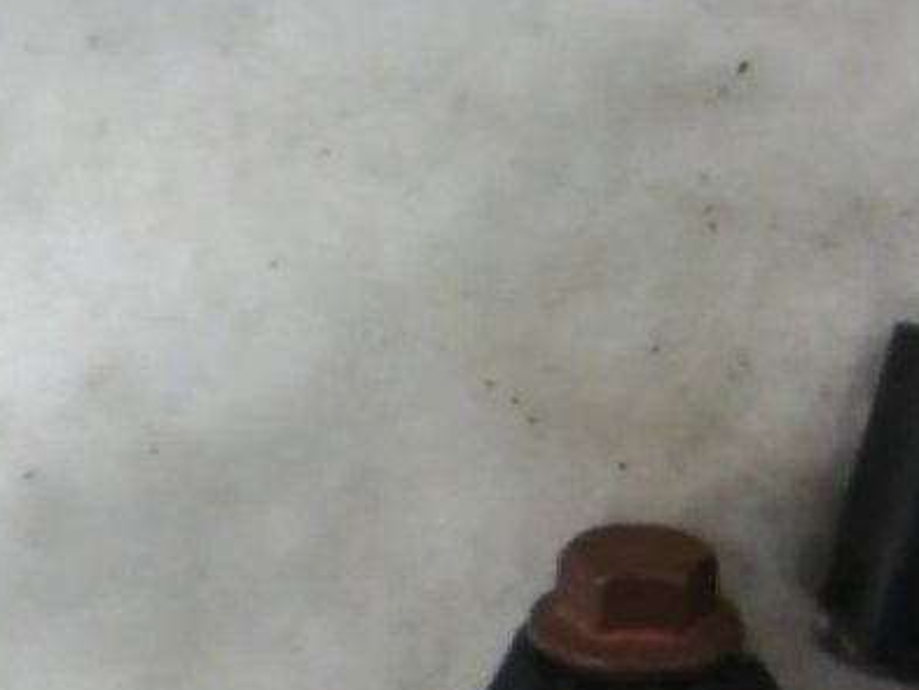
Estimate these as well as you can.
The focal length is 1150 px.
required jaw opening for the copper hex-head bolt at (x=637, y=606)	1.8 cm
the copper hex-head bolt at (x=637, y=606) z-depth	10.7 cm
